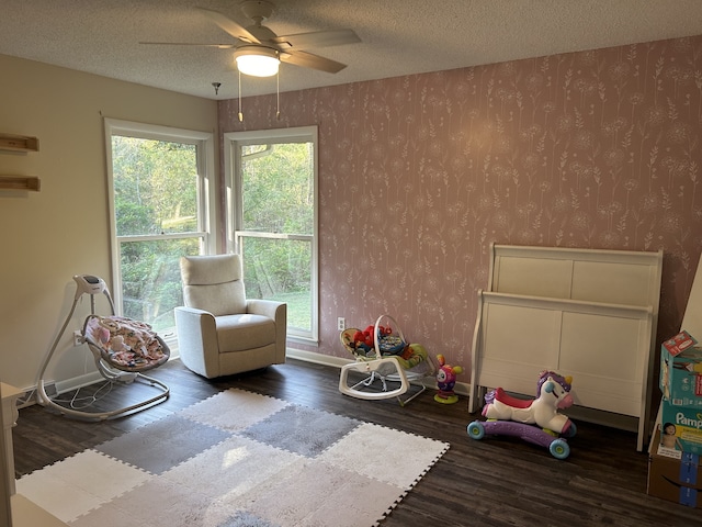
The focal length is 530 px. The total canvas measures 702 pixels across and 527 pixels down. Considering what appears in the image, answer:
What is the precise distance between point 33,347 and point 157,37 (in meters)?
2.38

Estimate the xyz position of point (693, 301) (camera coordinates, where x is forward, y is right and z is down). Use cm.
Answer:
(304, 197, 22)

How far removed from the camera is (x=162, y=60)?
12.2 feet

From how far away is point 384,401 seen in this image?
3848 millimetres

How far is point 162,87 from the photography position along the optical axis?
4.59 metres

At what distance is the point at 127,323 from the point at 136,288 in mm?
766

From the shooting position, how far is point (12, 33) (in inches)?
122

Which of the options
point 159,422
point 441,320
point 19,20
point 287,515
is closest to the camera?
point 287,515

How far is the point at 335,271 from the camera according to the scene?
15.3ft

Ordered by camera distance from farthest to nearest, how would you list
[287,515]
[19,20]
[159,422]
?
[159,422] > [19,20] > [287,515]

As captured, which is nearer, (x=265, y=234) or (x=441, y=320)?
(x=441, y=320)

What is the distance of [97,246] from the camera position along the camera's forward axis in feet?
13.9

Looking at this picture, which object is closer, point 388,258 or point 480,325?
point 480,325

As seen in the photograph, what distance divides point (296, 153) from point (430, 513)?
3.35 meters

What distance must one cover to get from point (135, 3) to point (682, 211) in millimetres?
3287

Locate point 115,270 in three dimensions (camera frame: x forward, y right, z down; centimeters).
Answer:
(437, -195, 6)

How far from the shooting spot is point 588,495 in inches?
104

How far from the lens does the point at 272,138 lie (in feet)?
16.3

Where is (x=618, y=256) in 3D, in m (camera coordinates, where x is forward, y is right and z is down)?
(3.33, 1.69, -0.05)

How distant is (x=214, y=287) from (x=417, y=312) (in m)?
1.82

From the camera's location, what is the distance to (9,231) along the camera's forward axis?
143 inches

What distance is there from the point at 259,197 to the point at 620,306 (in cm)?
332

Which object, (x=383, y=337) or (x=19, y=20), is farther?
(x=383, y=337)
